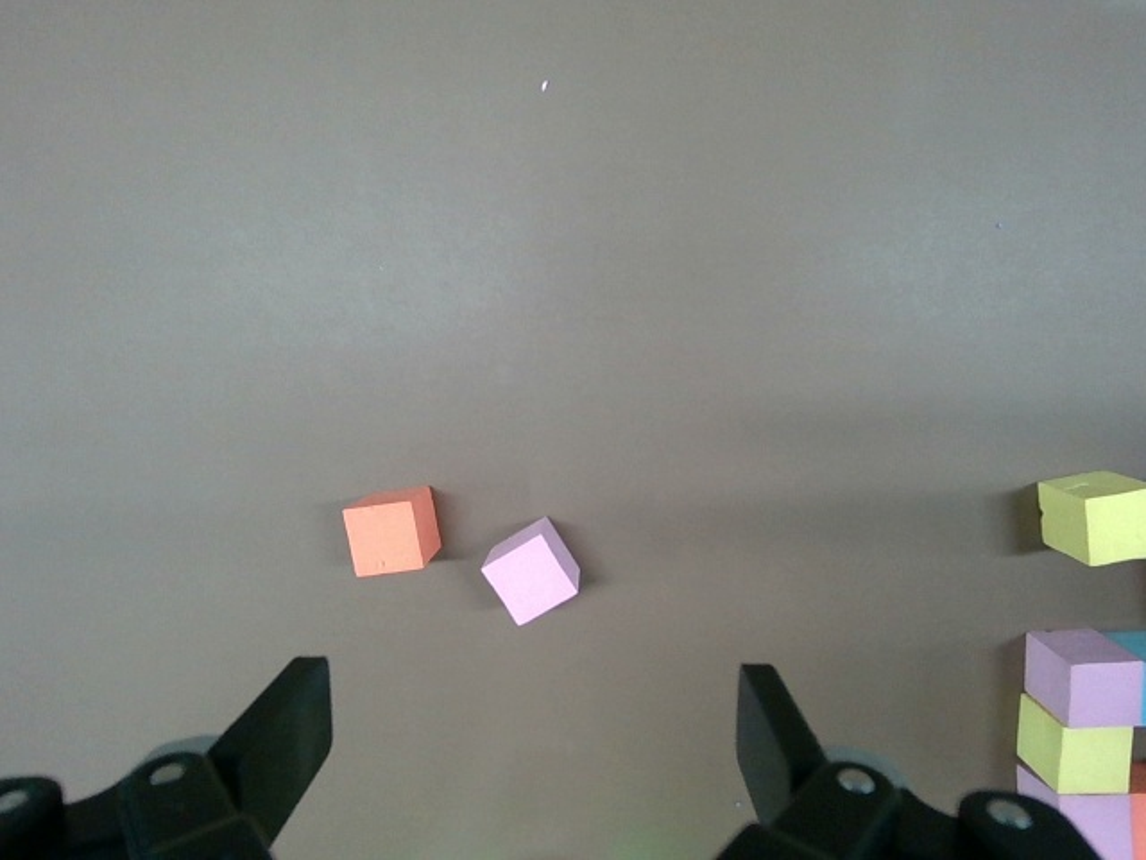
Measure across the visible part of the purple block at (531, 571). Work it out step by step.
True span ~ 6.6 cm
Edges: (512, 538), (552, 606)
Apparent span = sqrt((552 - 512)**2 + (606 - 538)**2) = 79 px
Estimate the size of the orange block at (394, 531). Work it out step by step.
True span ~ 7.6 cm
Edges: (347, 539), (435, 525)
Apparent span = sqrt((435 - 347)**2 + (539 - 525)**2) = 89 px
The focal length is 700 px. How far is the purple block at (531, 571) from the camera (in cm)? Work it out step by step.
Distance = focal length * true span / apparent span = 700 * 6.6 / 79 = 58.5 cm
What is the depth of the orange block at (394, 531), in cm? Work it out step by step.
Distance = focal length * true span / apparent span = 700 * 7.6 / 89 = 59.8 cm
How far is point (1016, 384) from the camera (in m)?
0.61
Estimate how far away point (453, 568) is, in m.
0.65
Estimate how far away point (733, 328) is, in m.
0.61
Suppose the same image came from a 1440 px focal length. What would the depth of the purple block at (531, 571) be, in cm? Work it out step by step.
Distance = focal length * true span / apparent span = 1440 * 6.6 / 79 = 120.3 cm
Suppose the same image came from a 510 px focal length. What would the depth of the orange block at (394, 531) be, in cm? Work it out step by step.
Distance = focal length * true span / apparent span = 510 * 7.6 / 89 = 43.6 cm
